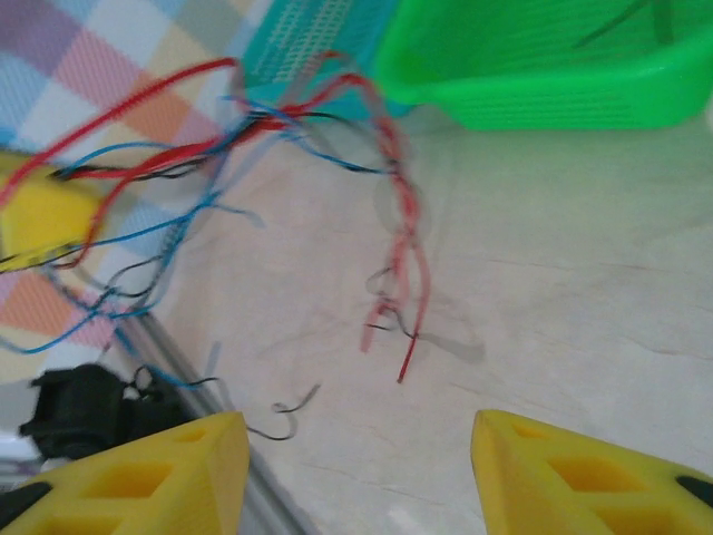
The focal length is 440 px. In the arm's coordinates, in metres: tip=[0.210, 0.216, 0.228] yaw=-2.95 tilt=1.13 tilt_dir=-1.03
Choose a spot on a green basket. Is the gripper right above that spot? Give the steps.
Green basket: at (506, 64)
Spot straight below the gripper: (594, 496)
Gap right in the picture: about 0.027 m (measured parallel to the ground, though from here the point appears left of the landing spot)
Gap up in the picture: about 0.353 m
Picture right, in the arm's axes = (cos(yaw), sin(yaw)) = (cos(-2.95), sin(-2.95)) = (-0.982, -0.190)
Picture up, in the arm's axes = (-sin(yaw), cos(yaw)) = (0.190, -0.982)
Move = gap right * picture right + gap up * picture up = 0.027 * (-0.982, -0.190) + 0.353 * (0.190, -0.982) = (0.041, -0.352) m
Goal = tip + move = (0.210, 0.216) + (0.041, -0.352) = (0.251, -0.136) m
Distance to move = sqrt(0.041^2 + (-0.352)^2) = 0.354 m
Lined up (within 0.02 m)? 0.354 >= 0.02, so no
